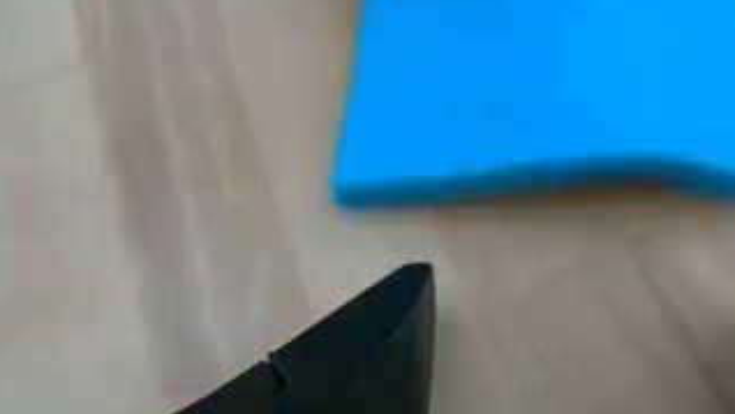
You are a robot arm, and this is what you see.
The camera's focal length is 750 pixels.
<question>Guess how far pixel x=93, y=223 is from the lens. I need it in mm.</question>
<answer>It's roughly 138 millimeters from the lens.</answer>
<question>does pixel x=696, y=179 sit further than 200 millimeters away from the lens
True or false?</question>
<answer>False</answer>
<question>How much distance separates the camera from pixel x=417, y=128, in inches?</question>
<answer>Around 5.1 inches.</answer>
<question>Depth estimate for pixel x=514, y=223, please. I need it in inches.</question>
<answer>The camera is 4.8 inches from pixel x=514, y=223.</answer>
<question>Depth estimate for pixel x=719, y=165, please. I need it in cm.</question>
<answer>11.3 centimeters or so.</answer>
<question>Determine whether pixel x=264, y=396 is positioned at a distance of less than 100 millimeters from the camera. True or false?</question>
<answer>True</answer>
